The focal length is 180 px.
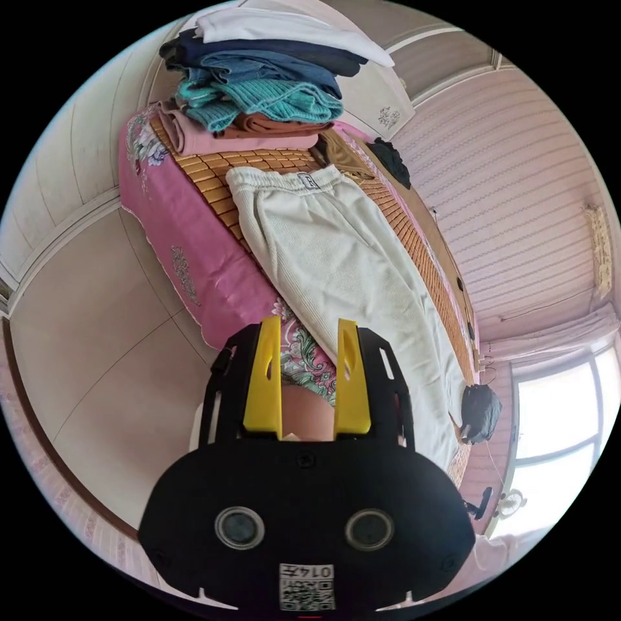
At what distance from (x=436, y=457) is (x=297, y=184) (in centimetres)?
78.3

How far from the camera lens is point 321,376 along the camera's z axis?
0.24m

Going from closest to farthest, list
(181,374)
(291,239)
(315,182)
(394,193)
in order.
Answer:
(291,239)
(315,182)
(181,374)
(394,193)

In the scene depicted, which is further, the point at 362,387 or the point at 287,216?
the point at 287,216

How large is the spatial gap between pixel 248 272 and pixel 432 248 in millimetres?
1082

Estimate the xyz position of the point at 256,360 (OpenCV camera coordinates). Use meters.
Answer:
(-0.027, 0.021, 0.084)

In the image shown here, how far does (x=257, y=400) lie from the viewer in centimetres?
6.8

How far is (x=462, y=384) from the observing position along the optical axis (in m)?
0.66

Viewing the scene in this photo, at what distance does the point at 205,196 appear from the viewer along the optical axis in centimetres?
18.6

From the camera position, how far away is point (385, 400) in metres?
0.07

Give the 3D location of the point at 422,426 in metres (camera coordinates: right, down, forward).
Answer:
(0.267, 0.266, 0.348)

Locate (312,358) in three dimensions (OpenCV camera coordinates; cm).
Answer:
(0.0, 5.5, 23.5)

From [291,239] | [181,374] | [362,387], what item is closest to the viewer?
[362,387]

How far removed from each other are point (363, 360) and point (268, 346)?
0.05 meters

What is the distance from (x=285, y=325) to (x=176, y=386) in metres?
0.54

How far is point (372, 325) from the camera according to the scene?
284 mm

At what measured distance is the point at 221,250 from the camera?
203 mm

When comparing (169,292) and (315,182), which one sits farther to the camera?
(169,292)

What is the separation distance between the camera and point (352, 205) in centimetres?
34.2

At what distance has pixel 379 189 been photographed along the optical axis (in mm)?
592

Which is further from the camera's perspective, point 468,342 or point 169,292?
point 468,342

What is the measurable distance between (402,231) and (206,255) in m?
0.64

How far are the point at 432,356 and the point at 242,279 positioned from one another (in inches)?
15.46
